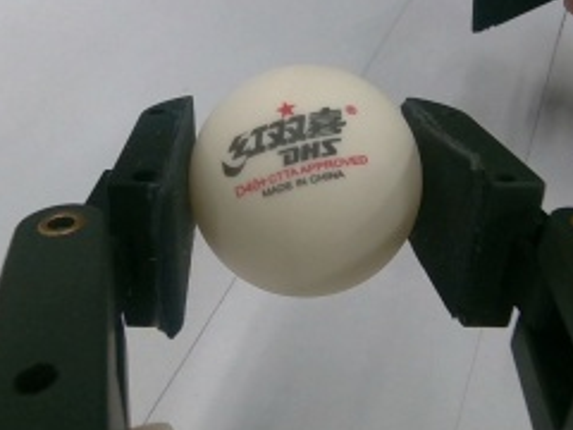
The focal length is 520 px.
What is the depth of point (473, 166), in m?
0.080
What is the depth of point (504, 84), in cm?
29.3
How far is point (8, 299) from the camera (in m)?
0.061
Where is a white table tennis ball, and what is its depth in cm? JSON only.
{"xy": [304, 156], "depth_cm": 8.1}
